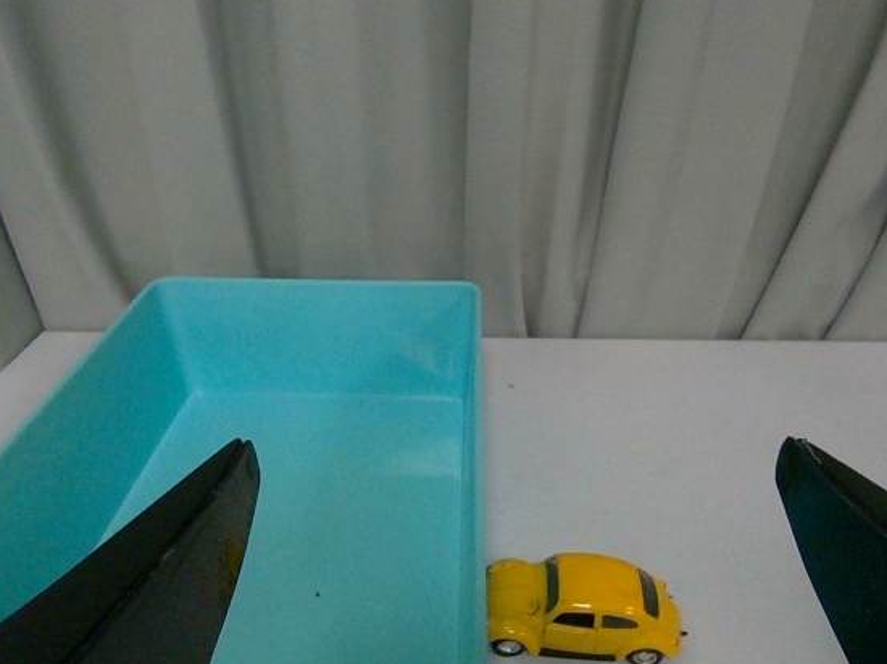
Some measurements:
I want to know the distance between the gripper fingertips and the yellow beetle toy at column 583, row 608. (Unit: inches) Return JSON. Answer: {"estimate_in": 9.9}
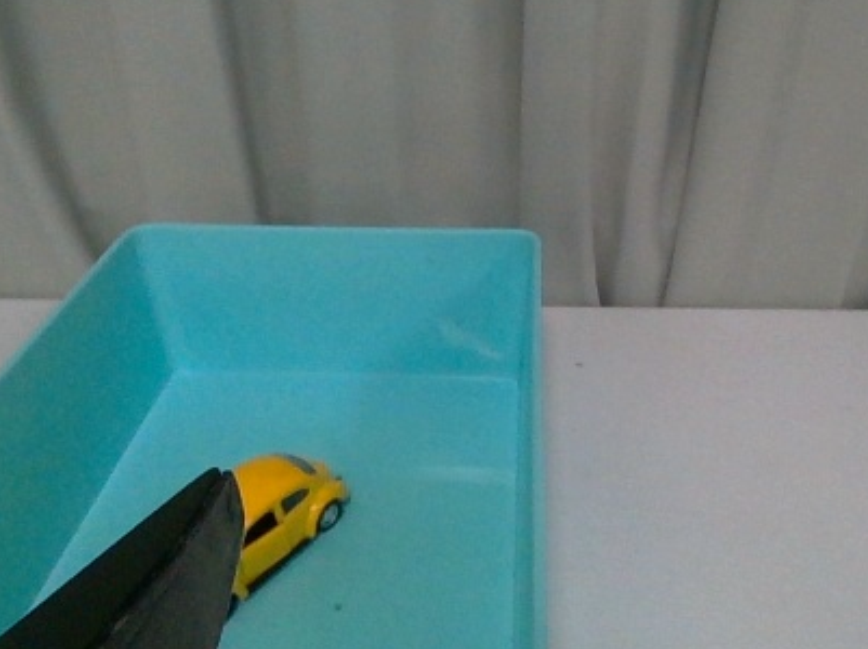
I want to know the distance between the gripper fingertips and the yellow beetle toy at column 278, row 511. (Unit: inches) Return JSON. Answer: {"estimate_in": 11.9}
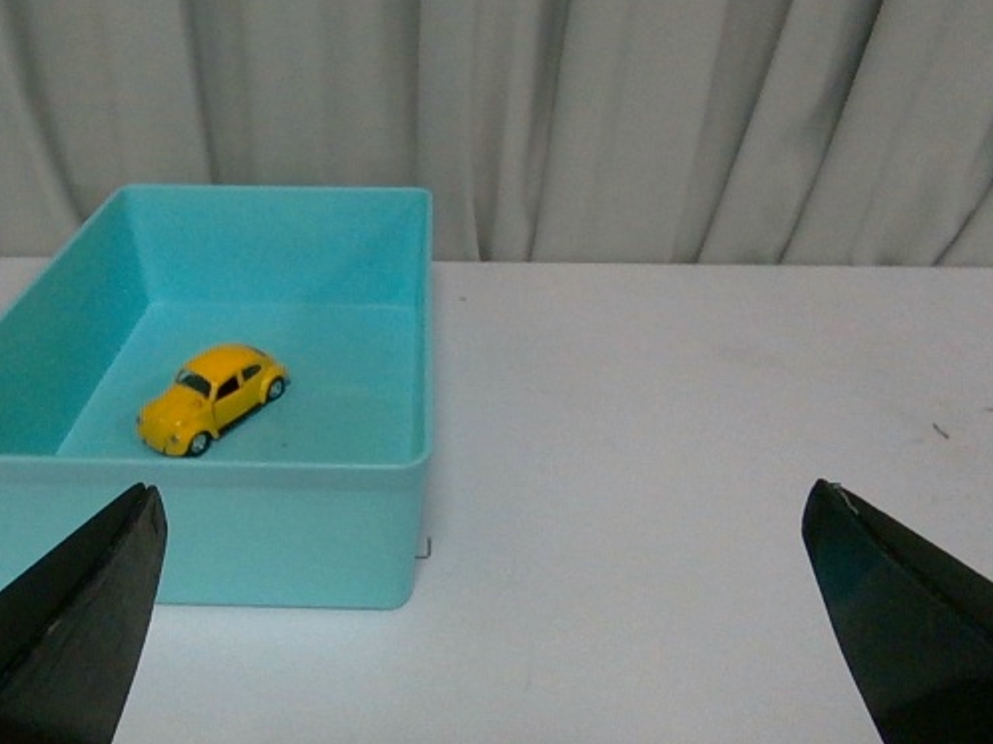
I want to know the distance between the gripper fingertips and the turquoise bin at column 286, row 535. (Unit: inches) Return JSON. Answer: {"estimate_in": 10.6}
